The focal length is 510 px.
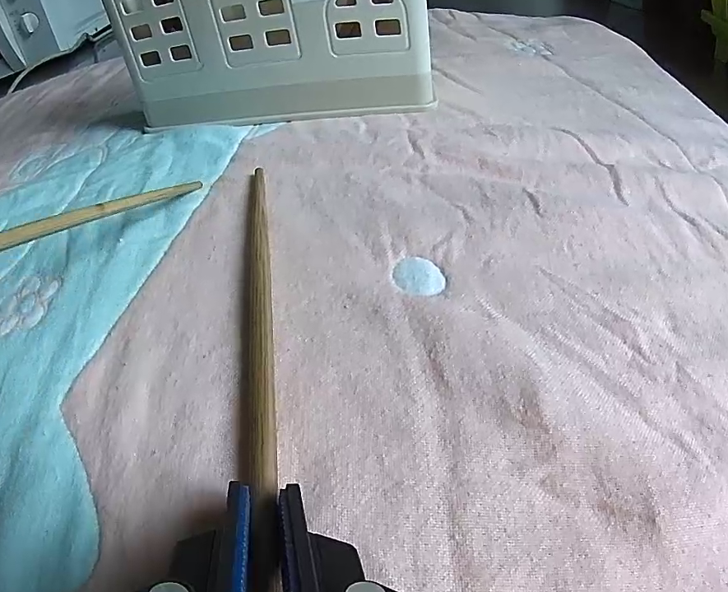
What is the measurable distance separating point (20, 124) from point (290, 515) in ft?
1.60

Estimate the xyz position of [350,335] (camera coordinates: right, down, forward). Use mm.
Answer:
(-4, 13, 165)

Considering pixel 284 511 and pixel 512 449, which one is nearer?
pixel 284 511

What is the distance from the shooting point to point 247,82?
0.923 feet

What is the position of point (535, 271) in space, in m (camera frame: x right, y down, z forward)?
(0.065, -0.011, 0.184)

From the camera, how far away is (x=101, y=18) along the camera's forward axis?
78.6 cm

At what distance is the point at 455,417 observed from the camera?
0.14m

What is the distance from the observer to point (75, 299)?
190 mm

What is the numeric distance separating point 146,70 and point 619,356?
299 millimetres

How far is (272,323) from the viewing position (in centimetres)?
17.0

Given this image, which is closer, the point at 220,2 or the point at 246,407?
the point at 246,407

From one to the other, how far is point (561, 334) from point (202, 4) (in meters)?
0.25

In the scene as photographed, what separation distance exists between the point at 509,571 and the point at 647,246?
150 mm

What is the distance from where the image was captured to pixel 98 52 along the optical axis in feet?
2.49

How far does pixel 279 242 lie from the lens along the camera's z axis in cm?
20.5

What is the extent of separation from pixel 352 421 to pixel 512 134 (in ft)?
0.64

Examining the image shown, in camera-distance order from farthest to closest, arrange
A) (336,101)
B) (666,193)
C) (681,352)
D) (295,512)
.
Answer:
(336,101) > (666,193) > (681,352) > (295,512)

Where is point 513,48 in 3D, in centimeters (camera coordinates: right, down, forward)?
(14.0, -21.8, 39.7)

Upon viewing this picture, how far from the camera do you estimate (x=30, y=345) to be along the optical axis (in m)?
0.17

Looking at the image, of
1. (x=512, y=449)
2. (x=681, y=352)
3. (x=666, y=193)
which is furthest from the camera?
(x=666, y=193)

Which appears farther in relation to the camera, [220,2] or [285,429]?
[220,2]

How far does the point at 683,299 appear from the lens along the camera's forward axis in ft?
0.56

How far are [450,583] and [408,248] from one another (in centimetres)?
12.4
